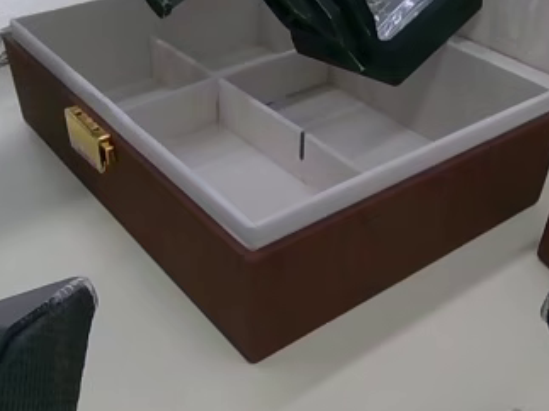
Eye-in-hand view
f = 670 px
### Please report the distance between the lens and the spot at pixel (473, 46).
32.9 cm.

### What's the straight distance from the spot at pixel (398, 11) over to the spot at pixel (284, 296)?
16.8 cm.

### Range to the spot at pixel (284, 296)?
23.0 cm.

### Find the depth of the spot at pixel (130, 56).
39.1 cm.

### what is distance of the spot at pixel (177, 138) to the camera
35.1 cm.

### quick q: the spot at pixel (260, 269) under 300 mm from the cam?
Yes.

